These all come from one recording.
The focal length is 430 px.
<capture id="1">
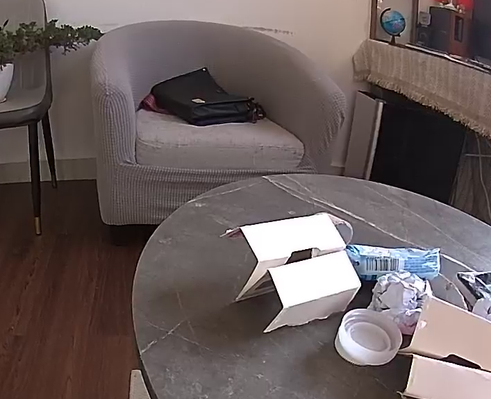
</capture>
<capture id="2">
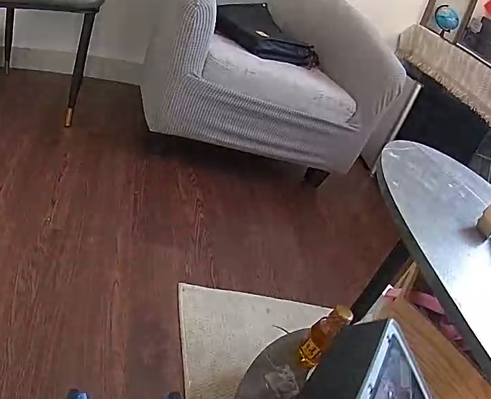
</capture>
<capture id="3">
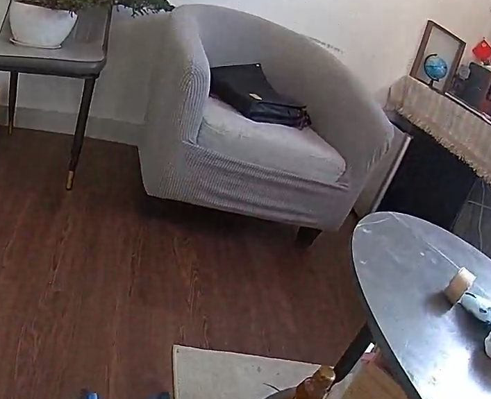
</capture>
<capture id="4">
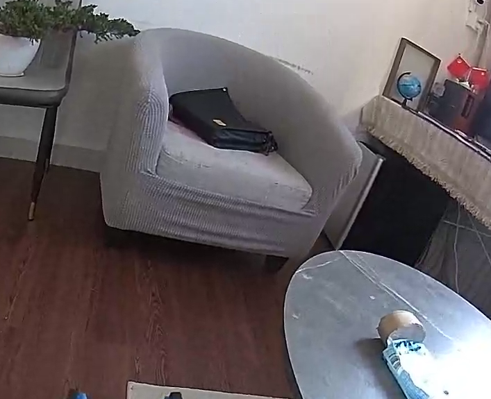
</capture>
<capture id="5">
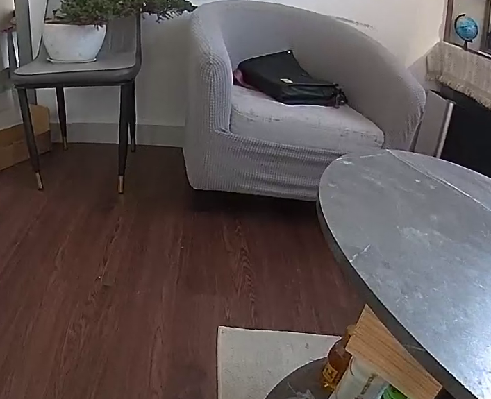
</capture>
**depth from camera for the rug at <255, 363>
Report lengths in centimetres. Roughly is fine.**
85 centimetres.

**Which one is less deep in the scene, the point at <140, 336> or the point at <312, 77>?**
The point at <140, 336>.

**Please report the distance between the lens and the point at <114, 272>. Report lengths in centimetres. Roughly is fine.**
105 centimetres.

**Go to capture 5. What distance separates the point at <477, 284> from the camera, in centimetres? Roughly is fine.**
31 centimetres.

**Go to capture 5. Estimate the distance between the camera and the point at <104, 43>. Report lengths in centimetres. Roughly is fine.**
151 centimetres.

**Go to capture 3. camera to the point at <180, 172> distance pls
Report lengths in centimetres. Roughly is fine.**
120 centimetres.

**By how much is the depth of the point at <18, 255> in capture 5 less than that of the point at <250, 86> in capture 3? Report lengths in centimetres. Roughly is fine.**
42 centimetres.

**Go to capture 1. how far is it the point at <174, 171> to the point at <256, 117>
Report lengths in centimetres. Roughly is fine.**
39 centimetres.

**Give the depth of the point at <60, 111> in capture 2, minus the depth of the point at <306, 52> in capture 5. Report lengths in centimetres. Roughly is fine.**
-25 centimetres.

